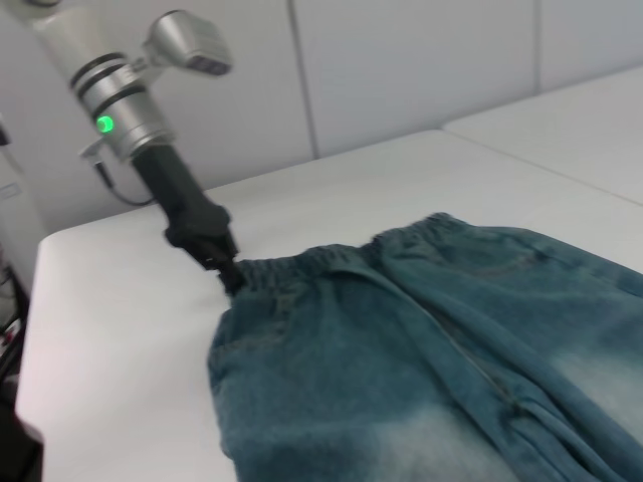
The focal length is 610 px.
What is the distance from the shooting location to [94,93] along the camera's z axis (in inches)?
21.17

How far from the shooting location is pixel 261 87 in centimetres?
87.3

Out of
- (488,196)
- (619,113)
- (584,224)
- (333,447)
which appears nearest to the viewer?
(333,447)

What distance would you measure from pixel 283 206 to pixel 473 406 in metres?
0.450

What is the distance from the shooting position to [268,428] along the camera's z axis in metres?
0.410

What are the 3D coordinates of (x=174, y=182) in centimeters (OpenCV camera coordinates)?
(-13.8, -5.4, 54.8)

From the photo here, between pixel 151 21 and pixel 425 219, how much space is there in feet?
1.463

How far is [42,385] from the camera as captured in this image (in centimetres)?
53.3

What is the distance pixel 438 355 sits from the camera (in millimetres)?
438

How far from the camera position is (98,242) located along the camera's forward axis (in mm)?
800

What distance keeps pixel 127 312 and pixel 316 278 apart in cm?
19.8

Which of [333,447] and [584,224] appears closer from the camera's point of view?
[333,447]

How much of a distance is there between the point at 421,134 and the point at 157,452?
25.95 inches

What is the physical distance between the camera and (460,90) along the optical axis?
0.970 meters

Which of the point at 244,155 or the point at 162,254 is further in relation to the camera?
the point at 244,155

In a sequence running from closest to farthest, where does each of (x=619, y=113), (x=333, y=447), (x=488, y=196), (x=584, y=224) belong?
(x=333, y=447), (x=584, y=224), (x=488, y=196), (x=619, y=113)

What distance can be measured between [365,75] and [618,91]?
39.4 centimetres

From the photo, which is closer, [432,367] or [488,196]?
[432,367]

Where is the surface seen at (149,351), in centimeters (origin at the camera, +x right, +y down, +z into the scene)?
(-15.9, 9.8, 54.7)

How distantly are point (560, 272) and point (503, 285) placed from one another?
0.050 m

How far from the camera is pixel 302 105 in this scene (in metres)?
0.902

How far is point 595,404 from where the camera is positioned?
1.224ft

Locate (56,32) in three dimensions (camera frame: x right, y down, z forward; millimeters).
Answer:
(-234, -182, 532)
